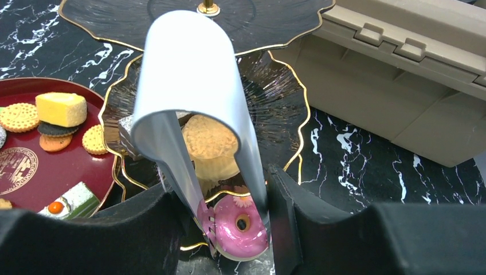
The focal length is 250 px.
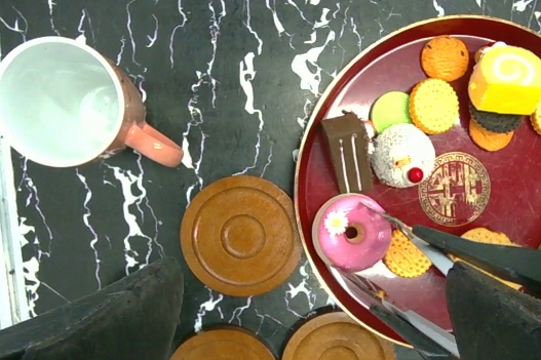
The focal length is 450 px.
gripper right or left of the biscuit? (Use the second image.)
left
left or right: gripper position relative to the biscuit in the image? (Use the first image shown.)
right
